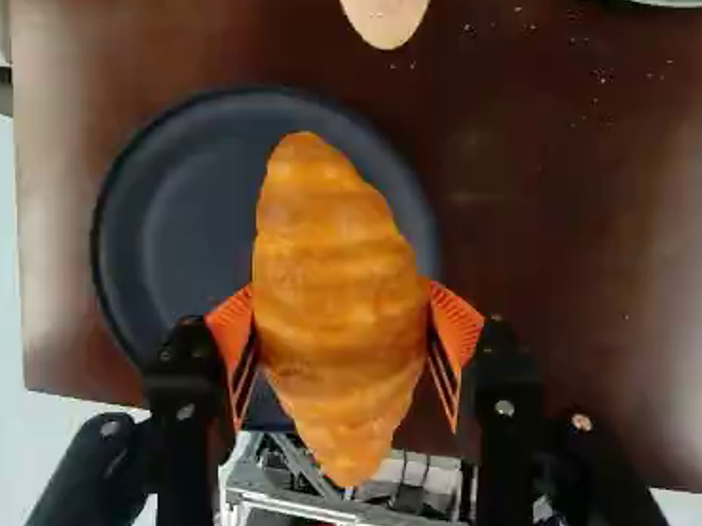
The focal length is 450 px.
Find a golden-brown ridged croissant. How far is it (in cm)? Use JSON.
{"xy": [338, 291], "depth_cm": 15.4}
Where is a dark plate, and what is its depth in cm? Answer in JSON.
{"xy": [175, 228], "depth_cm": 33.9}
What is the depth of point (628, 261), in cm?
31.5
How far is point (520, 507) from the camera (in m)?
0.099
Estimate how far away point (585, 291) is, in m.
0.322
